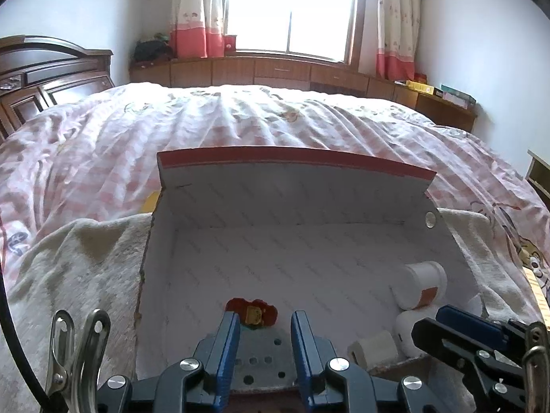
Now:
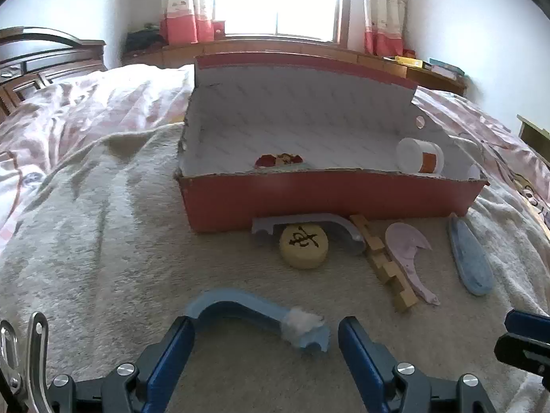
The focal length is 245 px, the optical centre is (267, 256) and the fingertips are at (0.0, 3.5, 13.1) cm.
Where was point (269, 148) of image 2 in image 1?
[245, 275]
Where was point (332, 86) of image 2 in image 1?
[329, 180]
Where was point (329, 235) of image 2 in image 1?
out of view
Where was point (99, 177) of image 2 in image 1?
[71, 291]
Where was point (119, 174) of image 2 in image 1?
[91, 286]
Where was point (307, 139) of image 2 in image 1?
[292, 256]
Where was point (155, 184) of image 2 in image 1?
[125, 318]
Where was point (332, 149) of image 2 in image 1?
[320, 274]
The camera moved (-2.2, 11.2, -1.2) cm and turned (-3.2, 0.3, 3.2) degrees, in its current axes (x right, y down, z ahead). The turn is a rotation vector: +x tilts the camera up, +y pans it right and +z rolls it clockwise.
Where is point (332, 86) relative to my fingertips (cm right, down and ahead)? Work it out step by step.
Same point in image 1: (329, 180)
Lens distortion: too large to triangulate
Estimated depth ~ 22.6 cm
Right of the camera ~ 7.4 cm
Down from the camera ~ -19.6 cm
Offset = (right, down, depth) - fingertips = (7.4, -19.6, 22.6) - (0.0, 3.5, 13.1) = (7.4, -23.1, 9.5) cm
Would closing now pinch that exact spot? no
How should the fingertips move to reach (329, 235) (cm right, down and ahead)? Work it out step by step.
Same point in image 1: out of view, so can't triangulate
Estimated depth ~ 16.3 cm
Right of the camera = (x - centre x) * depth / focal length = (329 - 267) * 16.3 / 245 = 4.1 cm
Down from the camera = (y - centre y) * depth / focal length = (235 - 256) * 16.3 / 245 = -1.4 cm
Offset = (right, down, depth) - fingertips = (4.1, -1.4, 16.3) - (0.0, 3.5, 13.1) = (4.1, -4.9, 3.2) cm
Would closing now pinch that exact spot? no
